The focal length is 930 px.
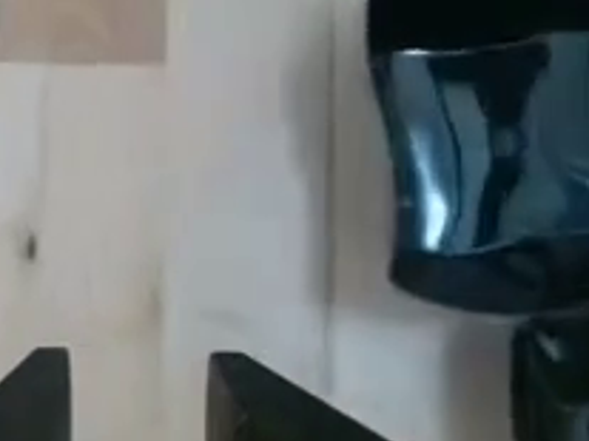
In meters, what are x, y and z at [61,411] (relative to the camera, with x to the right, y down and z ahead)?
(-0.023, 0.019, 0.090)

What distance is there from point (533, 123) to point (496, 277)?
0.118 feet

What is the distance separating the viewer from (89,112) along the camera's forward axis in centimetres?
24.0

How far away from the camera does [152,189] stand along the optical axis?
0.240 metres

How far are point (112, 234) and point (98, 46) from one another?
0.051 m

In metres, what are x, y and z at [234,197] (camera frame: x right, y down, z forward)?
(-0.016, -0.006, 0.244)

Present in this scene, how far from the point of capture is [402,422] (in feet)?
0.797

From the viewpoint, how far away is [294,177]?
0.247 metres

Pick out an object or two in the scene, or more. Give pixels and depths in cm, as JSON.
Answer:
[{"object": "squarish plate", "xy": [564, 112], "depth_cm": 23.2}]

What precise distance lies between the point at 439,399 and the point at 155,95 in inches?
4.13

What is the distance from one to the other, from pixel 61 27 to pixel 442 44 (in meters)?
0.096

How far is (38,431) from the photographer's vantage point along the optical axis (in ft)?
0.258

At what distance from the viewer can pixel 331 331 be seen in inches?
9.57

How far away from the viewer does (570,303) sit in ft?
0.770

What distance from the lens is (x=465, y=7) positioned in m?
0.229
